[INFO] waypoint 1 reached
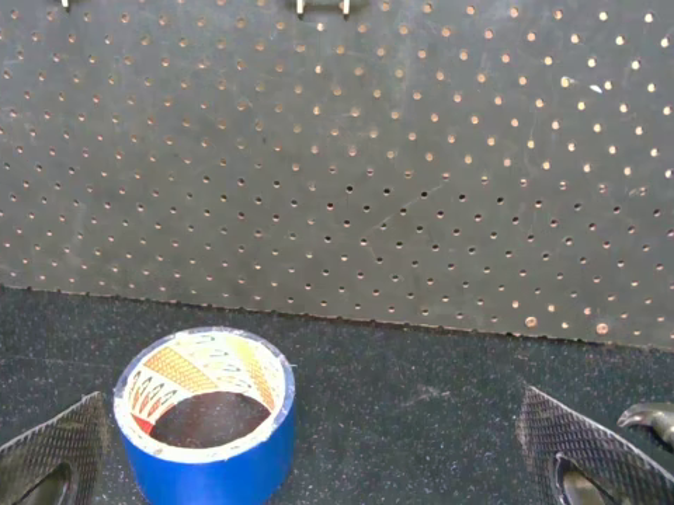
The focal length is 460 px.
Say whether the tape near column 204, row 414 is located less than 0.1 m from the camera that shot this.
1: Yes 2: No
2

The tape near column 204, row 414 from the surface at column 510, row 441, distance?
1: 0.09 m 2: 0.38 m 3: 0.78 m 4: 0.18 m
4

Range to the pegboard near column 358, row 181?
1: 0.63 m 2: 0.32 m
2

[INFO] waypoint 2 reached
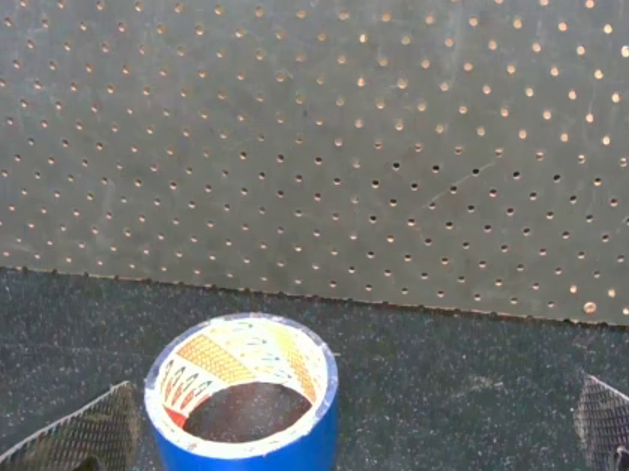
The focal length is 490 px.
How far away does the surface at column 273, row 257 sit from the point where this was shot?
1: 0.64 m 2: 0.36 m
2

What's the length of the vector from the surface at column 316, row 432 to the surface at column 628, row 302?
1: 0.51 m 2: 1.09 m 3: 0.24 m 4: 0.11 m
3

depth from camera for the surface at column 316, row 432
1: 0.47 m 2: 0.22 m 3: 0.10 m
2

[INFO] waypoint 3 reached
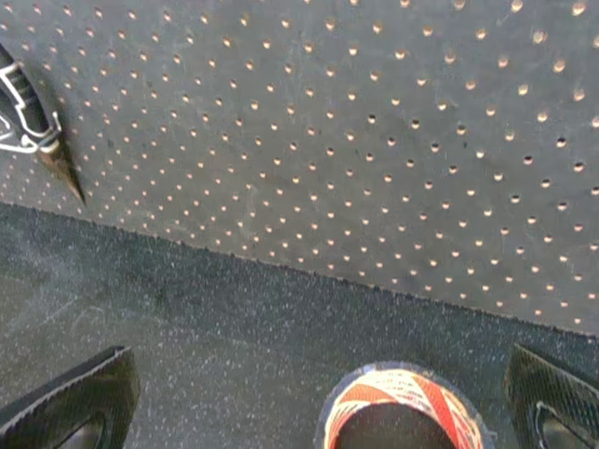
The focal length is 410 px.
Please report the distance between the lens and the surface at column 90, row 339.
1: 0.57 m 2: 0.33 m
2

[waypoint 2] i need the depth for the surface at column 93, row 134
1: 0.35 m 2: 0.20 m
1

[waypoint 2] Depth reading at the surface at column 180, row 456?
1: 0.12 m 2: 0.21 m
2

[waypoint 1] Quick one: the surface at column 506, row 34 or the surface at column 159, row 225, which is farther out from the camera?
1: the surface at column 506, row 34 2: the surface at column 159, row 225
2

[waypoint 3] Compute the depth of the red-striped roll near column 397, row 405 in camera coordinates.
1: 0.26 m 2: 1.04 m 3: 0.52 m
1

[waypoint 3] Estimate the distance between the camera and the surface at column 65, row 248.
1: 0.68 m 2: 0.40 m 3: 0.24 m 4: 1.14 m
2

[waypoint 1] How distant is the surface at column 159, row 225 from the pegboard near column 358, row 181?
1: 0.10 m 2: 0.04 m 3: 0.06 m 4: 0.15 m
4

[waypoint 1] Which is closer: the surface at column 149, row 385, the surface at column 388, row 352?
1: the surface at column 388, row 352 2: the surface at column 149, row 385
2

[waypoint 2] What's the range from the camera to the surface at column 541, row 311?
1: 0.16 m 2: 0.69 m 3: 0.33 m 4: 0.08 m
3

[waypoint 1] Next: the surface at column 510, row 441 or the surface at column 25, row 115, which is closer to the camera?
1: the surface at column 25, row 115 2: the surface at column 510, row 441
2

